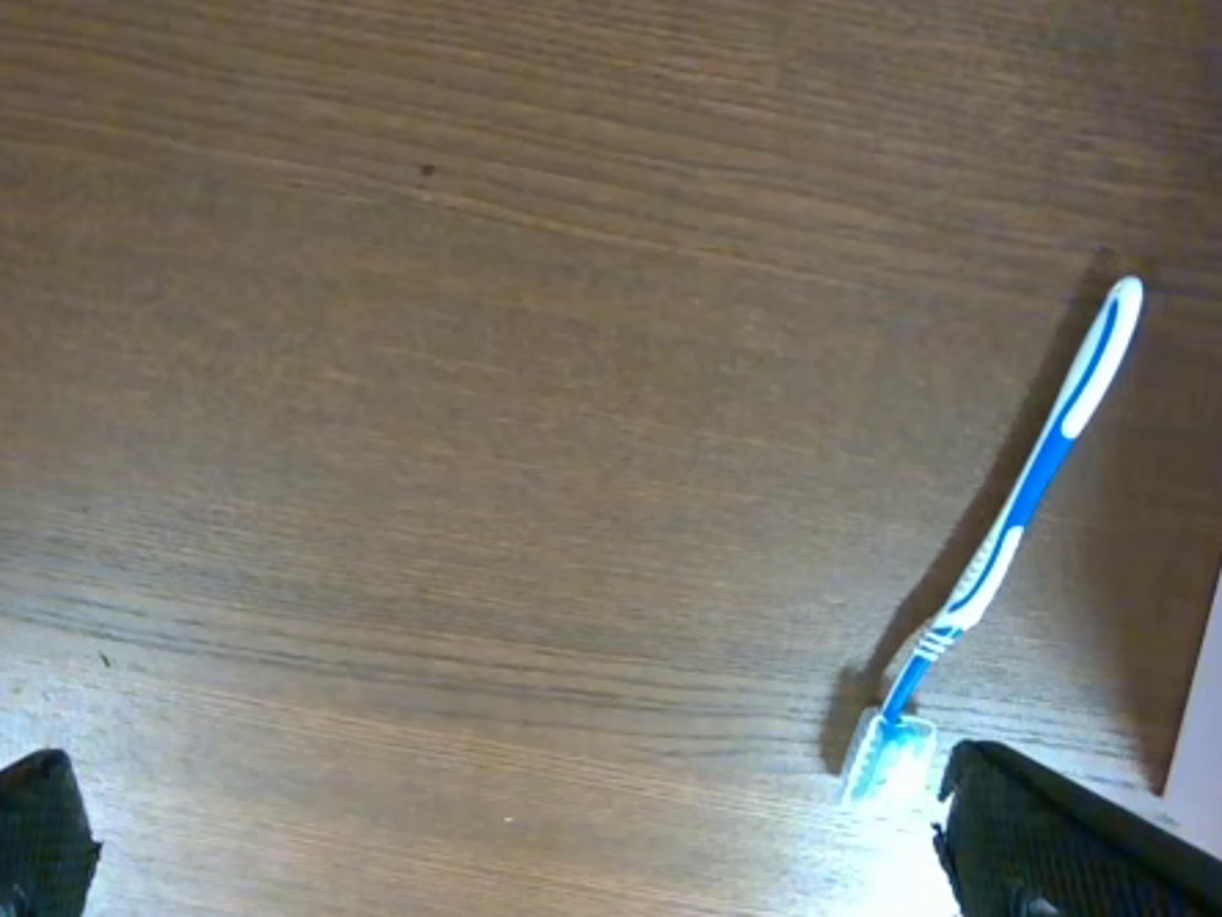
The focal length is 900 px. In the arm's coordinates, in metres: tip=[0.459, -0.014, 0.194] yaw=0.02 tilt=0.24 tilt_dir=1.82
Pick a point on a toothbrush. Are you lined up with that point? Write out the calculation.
Toothbrush: pixel (893, 750)
Where the gripper would land: (558, 446)
Gap right in the picture: about 0.114 m
Gap up in the picture: about -0.101 m
Picture right, in the arm's axes = (cos(yaw), sin(yaw)) = (cos(0.02), sin(0.02)) = (1.000, 0.020)
Picture up, in the arm's axes = (-sin(yaw), cos(yaw)) = (-0.020, 1.000)
Move = gap right * picture right + gap up * picture up = 0.114 * (1.000, 0.020) + (-0.101) * (-0.020, 1.000) = (0.116, -0.099) m
Target = tip + move = (0.459, -0.014) + (0.116, -0.099) = (0.575, -0.113) m
Distance to move = sqrt(0.116^2 + (-0.099)^2) = 0.153 m
Lined up (within 0.02 m)? 0.153 >= 0.02, so no
